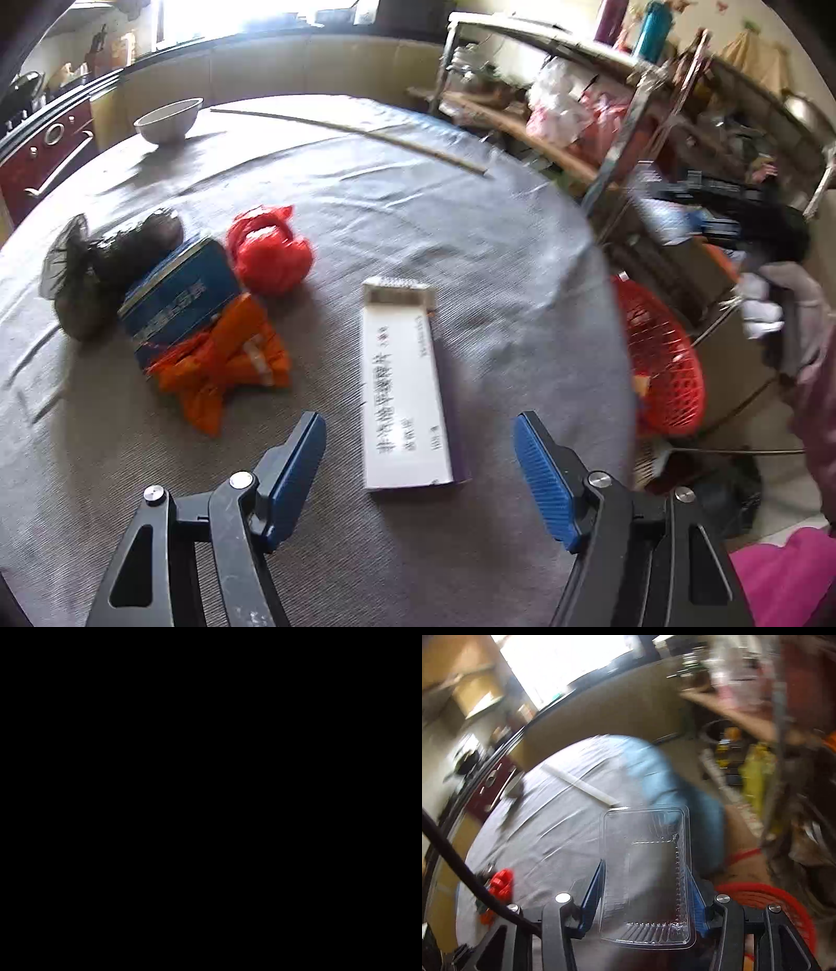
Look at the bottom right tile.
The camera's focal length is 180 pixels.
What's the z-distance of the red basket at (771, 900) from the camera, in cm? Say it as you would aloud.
Sixteen centimetres
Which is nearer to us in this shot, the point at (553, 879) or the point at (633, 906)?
The point at (633, 906)
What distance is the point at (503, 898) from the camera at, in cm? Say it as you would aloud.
Twenty-six centimetres
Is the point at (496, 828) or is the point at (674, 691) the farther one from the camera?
The point at (674, 691)
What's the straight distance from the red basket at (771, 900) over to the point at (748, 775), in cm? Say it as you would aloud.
Forty-three centimetres
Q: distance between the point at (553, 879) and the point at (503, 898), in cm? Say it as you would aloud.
Fourteen centimetres
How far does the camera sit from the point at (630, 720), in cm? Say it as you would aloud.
One hundred forty-one centimetres
